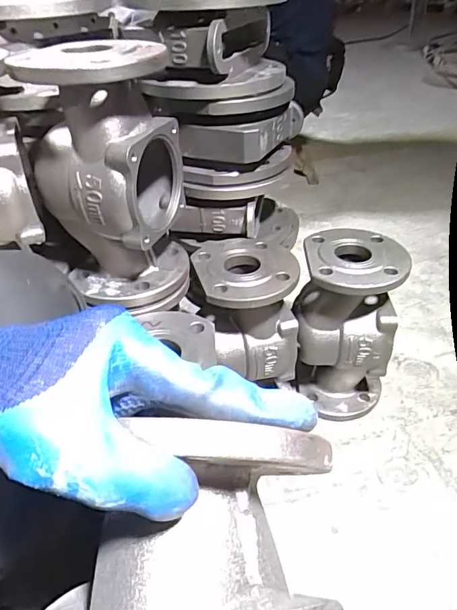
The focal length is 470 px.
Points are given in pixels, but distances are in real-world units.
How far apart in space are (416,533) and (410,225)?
2.746ft

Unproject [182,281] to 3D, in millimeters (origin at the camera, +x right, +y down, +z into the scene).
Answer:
(-61, -31, 616)

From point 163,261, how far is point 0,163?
226 mm

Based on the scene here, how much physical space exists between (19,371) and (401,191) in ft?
4.469

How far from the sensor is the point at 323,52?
1.195 meters

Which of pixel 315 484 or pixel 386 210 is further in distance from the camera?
pixel 386 210

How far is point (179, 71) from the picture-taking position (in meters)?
0.606

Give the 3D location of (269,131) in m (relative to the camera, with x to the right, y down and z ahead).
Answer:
(0.057, -0.244, 0.658)

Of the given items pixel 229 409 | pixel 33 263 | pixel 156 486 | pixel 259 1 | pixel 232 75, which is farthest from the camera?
pixel 232 75

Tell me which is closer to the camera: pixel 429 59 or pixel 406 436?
pixel 406 436

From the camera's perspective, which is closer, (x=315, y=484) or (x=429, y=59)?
(x=315, y=484)

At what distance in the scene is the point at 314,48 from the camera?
1176 millimetres

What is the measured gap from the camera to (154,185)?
0.605 metres

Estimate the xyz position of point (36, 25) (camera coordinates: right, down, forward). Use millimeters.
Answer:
(-228, -331, 554)

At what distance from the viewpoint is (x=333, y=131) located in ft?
6.129

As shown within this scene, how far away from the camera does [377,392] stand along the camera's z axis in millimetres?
790

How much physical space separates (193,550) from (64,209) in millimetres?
446

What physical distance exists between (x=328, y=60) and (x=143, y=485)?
1288mm

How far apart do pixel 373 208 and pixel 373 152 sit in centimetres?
35.7

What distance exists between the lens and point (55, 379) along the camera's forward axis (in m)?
0.179

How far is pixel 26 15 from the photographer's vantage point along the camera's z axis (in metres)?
0.531

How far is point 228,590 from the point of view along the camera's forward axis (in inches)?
7.83

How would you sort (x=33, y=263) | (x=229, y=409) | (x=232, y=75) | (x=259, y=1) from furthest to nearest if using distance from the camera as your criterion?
(x=232, y=75), (x=259, y=1), (x=33, y=263), (x=229, y=409)
